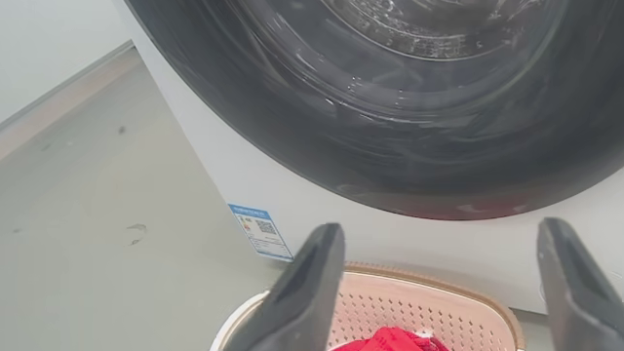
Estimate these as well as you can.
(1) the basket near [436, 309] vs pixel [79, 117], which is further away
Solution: Pixel [79, 117].
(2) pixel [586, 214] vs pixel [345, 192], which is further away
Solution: Pixel [345, 192].
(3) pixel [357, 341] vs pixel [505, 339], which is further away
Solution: Pixel [357, 341].
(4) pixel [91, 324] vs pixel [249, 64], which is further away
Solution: Pixel [91, 324].
